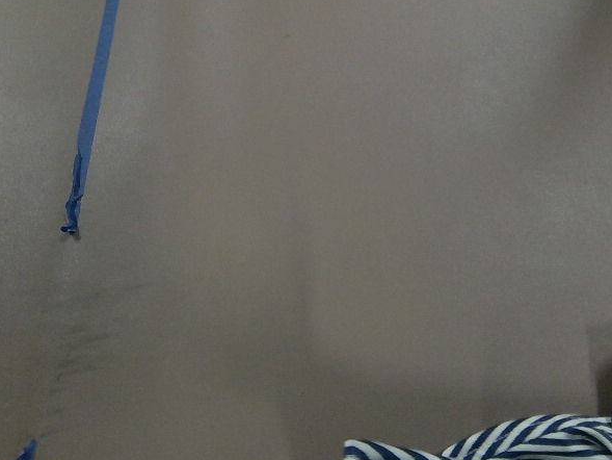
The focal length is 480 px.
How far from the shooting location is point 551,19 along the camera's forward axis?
31.2 cm

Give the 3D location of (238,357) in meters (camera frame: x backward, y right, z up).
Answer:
(-0.248, -0.035, -0.066)

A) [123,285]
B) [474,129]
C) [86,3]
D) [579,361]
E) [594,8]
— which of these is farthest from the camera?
[86,3]

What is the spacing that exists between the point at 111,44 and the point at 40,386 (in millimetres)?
217

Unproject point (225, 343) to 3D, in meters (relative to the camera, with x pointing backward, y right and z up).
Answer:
(-0.251, -0.042, -0.059)

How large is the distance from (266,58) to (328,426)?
0.223 meters

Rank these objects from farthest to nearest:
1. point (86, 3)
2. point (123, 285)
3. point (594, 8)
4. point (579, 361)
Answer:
point (86, 3), point (594, 8), point (123, 285), point (579, 361)

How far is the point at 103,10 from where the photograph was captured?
334 millimetres

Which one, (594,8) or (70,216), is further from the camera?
(594,8)

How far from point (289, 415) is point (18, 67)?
0.924 ft

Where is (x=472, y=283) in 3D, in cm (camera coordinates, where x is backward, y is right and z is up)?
(-25.5, 8.8, -2.8)

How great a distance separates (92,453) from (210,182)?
153mm

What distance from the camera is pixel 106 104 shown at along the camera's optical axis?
0.307 meters

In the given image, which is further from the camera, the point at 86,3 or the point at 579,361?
the point at 86,3

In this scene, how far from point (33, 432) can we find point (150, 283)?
0.300ft

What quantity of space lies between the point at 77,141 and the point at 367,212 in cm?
18.2

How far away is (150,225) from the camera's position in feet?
0.908

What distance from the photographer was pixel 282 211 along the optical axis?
27.5 cm

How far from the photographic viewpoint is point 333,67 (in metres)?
0.308

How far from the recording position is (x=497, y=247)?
261 mm

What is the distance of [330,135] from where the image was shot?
291mm

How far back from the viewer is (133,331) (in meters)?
0.256
